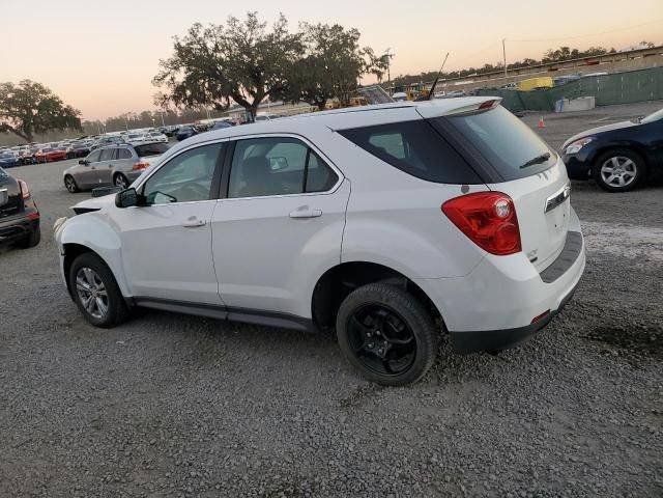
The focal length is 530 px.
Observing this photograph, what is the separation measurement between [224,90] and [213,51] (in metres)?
3.97

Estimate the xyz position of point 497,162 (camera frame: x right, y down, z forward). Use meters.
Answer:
(0.93, -0.48, 2.96)

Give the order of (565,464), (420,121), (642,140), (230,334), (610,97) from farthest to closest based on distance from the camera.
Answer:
(610,97) > (642,140) > (230,334) > (420,121) > (565,464)

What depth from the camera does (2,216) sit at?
772 centimetres

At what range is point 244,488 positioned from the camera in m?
2.63

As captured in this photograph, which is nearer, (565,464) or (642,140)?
(565,464)

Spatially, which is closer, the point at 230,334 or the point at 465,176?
the point at 465,176

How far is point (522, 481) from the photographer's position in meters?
2.46

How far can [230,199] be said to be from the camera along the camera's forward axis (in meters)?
3.70

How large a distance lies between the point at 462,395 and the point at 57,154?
51224 mm

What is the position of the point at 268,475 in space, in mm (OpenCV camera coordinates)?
(-321, 1158, 2711)

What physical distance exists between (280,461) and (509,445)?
1.19 m

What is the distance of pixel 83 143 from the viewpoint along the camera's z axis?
5262cm

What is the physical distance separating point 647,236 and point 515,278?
13.1ft

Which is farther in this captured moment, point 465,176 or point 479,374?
point 479,374

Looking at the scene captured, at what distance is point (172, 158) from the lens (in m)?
4.14

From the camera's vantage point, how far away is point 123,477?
2799 mm

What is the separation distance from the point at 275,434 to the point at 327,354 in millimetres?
974

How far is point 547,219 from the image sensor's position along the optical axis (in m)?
3.12

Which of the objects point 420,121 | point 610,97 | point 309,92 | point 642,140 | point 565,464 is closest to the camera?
point 565,464

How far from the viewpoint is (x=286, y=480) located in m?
2.66

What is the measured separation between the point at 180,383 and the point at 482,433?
6.78ft

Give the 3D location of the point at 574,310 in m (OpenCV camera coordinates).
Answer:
(1.90, 0.48, 4.15)
